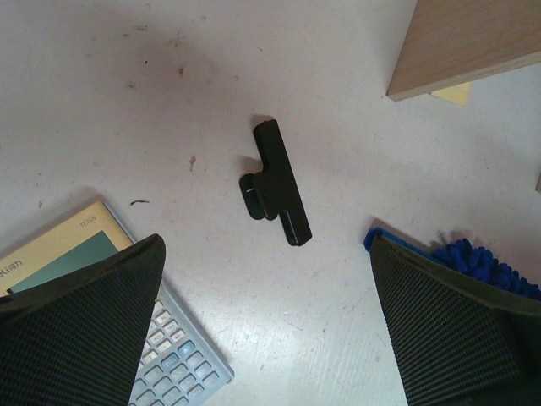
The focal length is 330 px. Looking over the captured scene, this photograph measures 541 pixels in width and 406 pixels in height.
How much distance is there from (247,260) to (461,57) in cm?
21.7

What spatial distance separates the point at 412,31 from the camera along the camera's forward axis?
29.4 centimetres

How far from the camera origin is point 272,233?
0.266 m

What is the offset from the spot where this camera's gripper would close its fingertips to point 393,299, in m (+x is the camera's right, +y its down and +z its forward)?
(0.047, 0.018, -0.026)

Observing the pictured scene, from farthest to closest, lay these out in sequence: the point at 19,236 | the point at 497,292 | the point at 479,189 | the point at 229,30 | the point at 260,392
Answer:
the point at 479,189 > the point at 260,392 > the point at 229,30 > the point at 19,236 > the point at 497,292

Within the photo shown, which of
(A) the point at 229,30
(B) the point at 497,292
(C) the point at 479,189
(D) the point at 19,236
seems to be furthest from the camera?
(C) the point at 479,189

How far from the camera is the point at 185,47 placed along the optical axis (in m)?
0.229

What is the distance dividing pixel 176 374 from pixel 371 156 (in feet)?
0.769

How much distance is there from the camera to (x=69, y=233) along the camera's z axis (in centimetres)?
19.8

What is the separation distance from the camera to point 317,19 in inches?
10.46

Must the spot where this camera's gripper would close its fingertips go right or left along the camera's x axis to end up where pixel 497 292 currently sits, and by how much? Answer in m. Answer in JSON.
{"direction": "right", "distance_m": 0.060}

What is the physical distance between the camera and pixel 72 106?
20.5cm

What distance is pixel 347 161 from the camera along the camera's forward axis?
0.945 feet

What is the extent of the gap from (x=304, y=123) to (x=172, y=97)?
10.4 cm

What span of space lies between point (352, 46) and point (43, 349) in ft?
0.958

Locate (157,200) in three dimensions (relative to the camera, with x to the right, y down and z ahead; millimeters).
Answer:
(-78, -1, 230)

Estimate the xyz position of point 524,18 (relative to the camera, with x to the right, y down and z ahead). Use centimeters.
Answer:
(15.6, -11.3, 20.3)

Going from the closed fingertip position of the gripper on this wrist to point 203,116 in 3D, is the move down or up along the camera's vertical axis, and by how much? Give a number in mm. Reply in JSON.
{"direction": "up", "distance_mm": 80}

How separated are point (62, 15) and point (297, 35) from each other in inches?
6.33

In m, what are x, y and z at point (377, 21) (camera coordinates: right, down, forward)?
(0.093, -0.159, 0.288)

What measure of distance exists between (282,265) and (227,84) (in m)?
0.147

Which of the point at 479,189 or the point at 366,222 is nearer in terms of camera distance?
the point at 366,222

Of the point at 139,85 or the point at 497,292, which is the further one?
the point at 139,85

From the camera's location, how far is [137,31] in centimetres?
21.6

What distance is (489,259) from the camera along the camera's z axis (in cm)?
32.9

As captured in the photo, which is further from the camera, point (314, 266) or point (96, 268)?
point (314, 266)

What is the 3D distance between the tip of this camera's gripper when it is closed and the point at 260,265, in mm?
119
